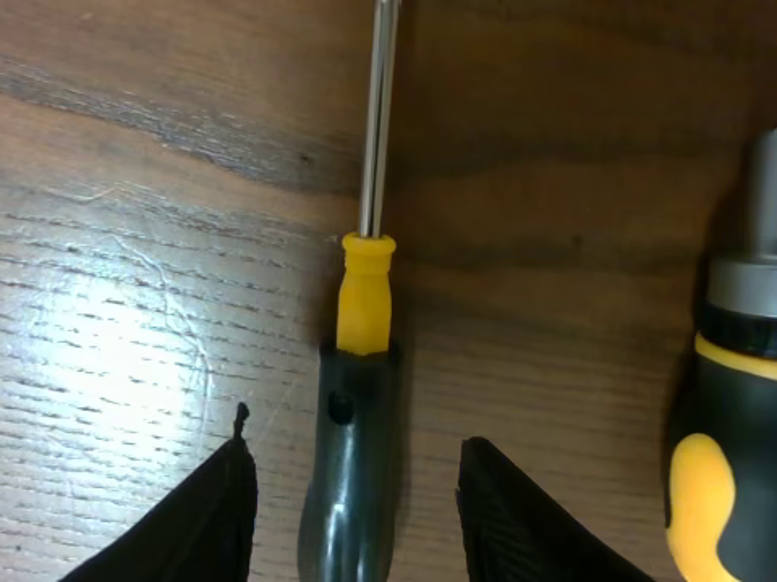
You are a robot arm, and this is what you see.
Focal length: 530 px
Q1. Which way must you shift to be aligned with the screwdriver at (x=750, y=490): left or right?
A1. That's right.

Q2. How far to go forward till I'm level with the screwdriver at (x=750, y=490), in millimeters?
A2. About 11 mm, forward only.

